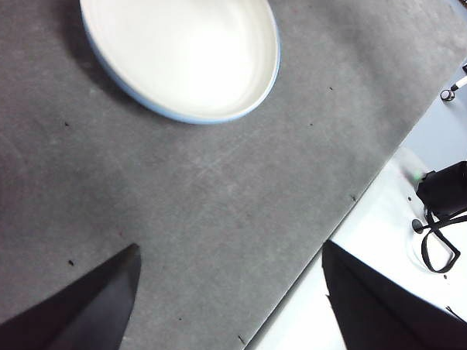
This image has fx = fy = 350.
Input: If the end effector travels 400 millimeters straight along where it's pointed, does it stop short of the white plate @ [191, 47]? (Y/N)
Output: N
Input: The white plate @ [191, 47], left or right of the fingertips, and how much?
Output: Looks like 4.8 centimeters left.
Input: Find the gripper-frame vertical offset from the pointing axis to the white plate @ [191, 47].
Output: Shift 5.9 centimeters up.
